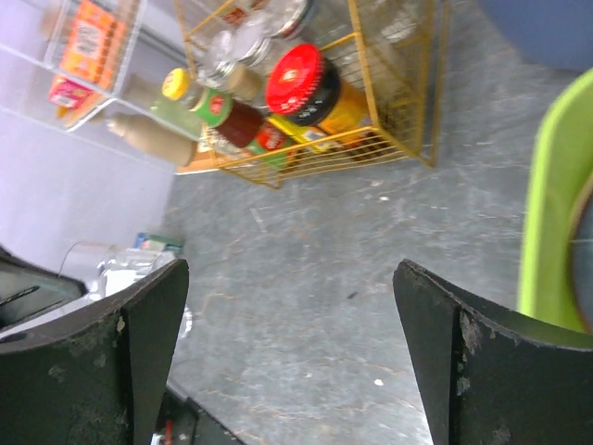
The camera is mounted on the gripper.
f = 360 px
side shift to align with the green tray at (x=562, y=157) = 0.19 m right
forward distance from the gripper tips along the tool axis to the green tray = 0.11 m
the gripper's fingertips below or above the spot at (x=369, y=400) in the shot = above
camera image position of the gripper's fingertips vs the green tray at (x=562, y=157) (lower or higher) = lower
